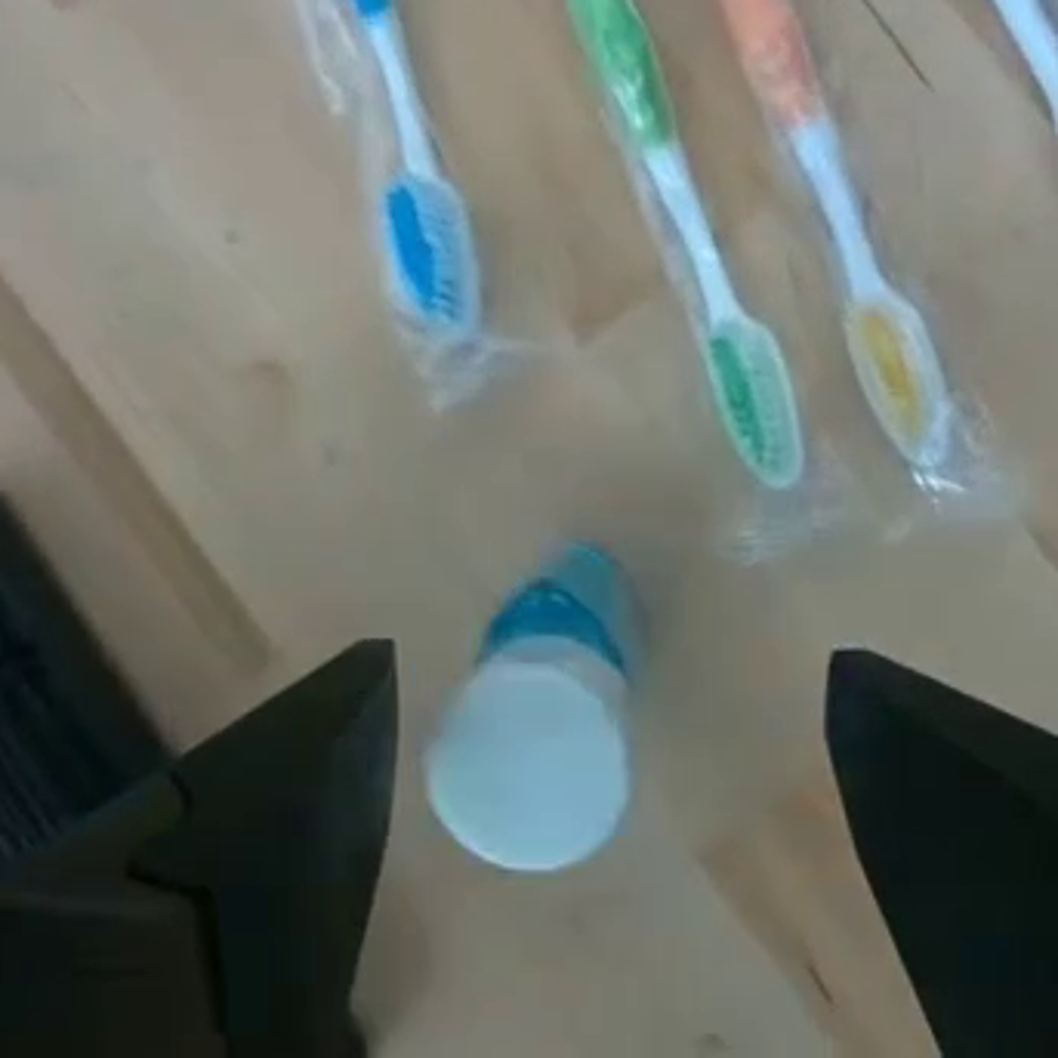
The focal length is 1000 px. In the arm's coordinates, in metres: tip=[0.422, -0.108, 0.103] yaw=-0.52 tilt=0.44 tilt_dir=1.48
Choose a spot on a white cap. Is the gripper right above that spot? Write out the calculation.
White cap: at (525, 760)
Going straight down, the gripper lands at: (616, 685)
Gap right in the picture ≈ -0.009 m
Gap up in the picture ≈ -0.008 m
Picture right, in the arm's axes = (cos(yaw), sin(yaw)) = (cos(-0.52), sin(-0.52)) = (0.868, -0.497)
Picture up, in the arm's axes = (-sin(yaw), cos(yaw)) = (0.497, 0.868)
Move = gap right · picture right + gap up · picture up = -0.009 · (0.868, -0.497) + (-0.008) · (0.497, 0.868) = (-0.012, -0.002) m
New position = tip + move = (0.422, -0.108) + (-0.012, -0.002) = (0.410, -0.110) m
Distance to move = √((-0.012)² + (-0.002)²) = 0.012 m
Lined up (within 0.02 m)? 0.012 < 0.02, so yes
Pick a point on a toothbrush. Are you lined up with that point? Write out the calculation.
Toothbrush: at (751, 380)
Going straight down, the gripper lands at: (616, 685)
Gap right in the picture ≈ 0.017 m
Gap up in the picture ≈ 0.048 m
Picture right, in the arm's axes = (cos(yaw), sin(yaw)) = (cos(-0.52), sin(-0.52)) = (0.868, -0.497)
Picture up, in the arm's axes = (-sin(yaw), cos(yaw)) = (0.497, 0.868)
Move = gap right · picture right + gap up · picture up = 0.017 · (0.868, -0.497) + 0.048 · (0.497, 0.868) = (0.039, 0.033) m
New position = tip + move = (0.422, -0.108) + (0.039, 0.033) = (0.461, -0.075) m
Distance to move = √(0.039² + 0.033²) = 0.051 m
Lined up (within 0.02 m)? 0.051 ≥ 0.02, so no
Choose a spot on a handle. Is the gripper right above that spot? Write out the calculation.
Handle: at (609, 20)
Going straight down, the gripper lands at: (616, 685)
Gap right in the picture ≈ -0.009 m
Gap up in the picture ≈ 0.116 m
Picture right, in the arm's axes = (cos(yaw), sin(yaw)) = (cos(-0.52), sin(-0.52)) = (0.868, -0.497)
Picture up, in the arm's axes = (-sin(yaw), cos(yaw)) = (0.497, 0.868)
Move = gap right · picture right + gap up · picture up = -0.009 · (0.868, -0.497) + 0.116 · (0.497, 0.868) = (0.050, 0.105) m
New position = tip + move = (0.422, -0.108) + (0.050, 0.105) = (0.472, -0.003) m
Distance to move = √(0.050² + 0.105²) = 0.116 m
Lined up (within 0.02 m)? 0.116 ≥ 0.02, so no
